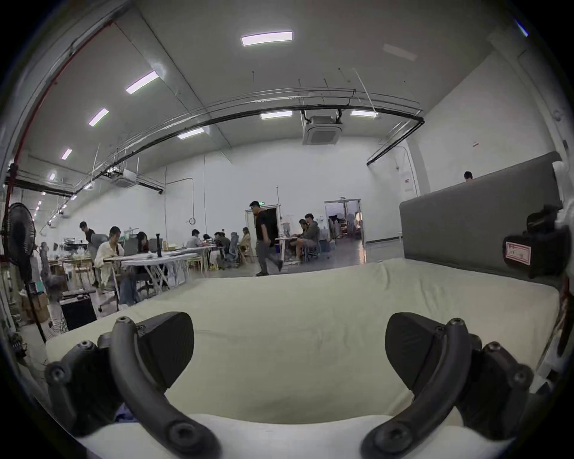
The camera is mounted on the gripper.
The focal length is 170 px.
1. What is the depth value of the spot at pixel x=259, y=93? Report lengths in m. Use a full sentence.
The distance from the camera to the spot at pixel x=259, y=93 is 4.08 m.
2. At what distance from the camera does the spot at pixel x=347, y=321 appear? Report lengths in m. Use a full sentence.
The picture puts the spot at pixel x=347, y=321 at a depth of 0.52 m.
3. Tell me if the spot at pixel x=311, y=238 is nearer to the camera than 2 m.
no
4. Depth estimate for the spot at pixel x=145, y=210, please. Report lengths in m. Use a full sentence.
From where the picture was taken, the spot at pixel x=145, y=210 is about 7.44 m away.
